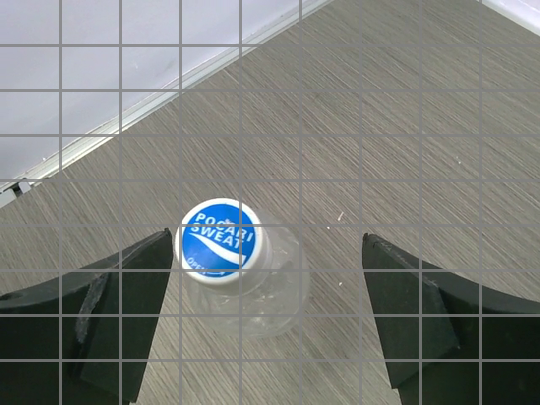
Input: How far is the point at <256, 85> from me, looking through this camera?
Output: 16.0 in or so.
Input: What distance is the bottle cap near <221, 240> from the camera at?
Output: Close to 4.0 in.
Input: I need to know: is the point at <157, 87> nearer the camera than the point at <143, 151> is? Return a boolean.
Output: False
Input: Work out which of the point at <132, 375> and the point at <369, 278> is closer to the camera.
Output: The point at <132, 375> is nearer.
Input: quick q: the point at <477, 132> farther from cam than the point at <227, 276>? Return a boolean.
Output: True
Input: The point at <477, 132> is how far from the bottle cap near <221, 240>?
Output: Around 14.5 in.
